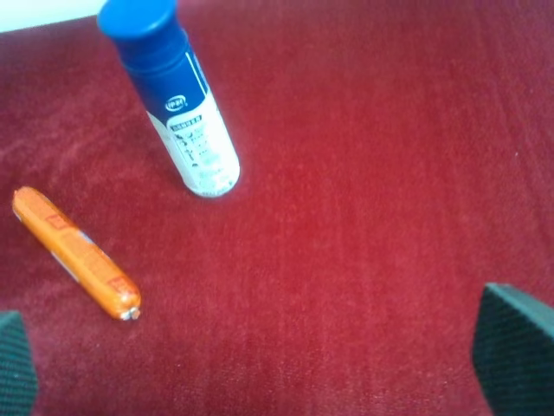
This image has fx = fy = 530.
Input: the depth at pixel (500,201)? Say it as you would aloud.
Output: forty-two centimetres
Input: What distance separates the tube at (76,251) from the bottle at (177,104)? Say it as you would aloud.
Output: fifteen centimetres
Input: please estimate depth for pixel (319,141)
Say it as you would aloud.
Output: forty-eight centimetres
Input: Work out which of pixel (281,369) and pixel (385,88) is closer to the camera.
Output: pixel (281,369)
Input: Give the depth of the tube at (76,251) relative to the camera. Say it as you would aloud.
Output: forty-three centimetres
Input: What's the camera's distance to pixel (117,28)? Say it as you would aloud.
Output: thirty-two centimetres
